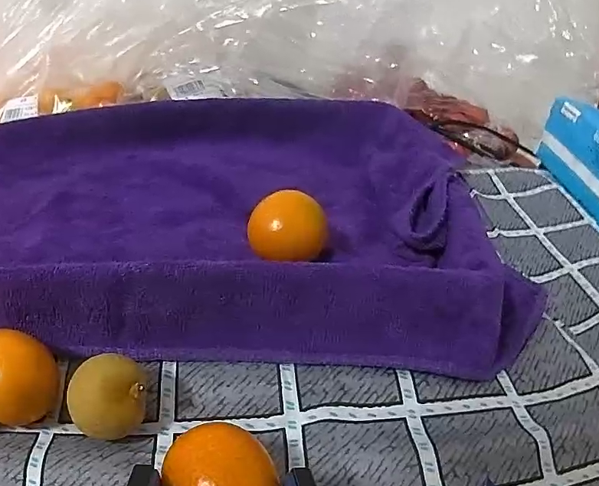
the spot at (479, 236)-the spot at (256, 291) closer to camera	the spot at (256, 291)
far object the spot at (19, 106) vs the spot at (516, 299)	the spot at (19, 106)
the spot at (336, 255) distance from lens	8.4 in
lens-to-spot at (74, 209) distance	9.9 in
